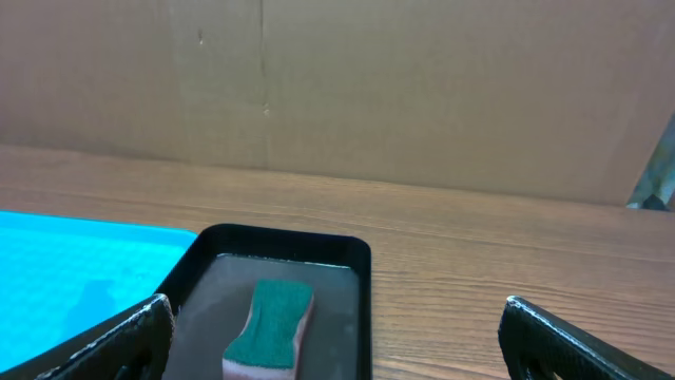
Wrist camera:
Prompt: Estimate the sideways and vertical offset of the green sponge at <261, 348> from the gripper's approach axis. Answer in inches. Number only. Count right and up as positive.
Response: [-2.3, -5.9]

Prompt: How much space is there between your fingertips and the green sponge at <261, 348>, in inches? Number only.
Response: 7.8

